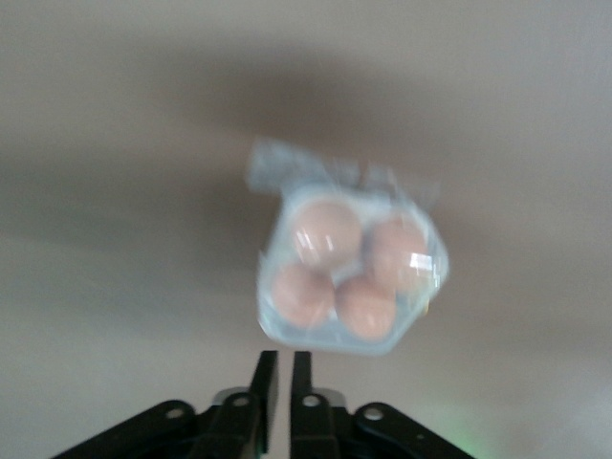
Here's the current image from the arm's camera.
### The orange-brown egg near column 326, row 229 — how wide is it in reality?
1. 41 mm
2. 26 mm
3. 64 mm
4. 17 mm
1

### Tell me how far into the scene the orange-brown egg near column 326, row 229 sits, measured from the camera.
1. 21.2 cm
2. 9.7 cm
1

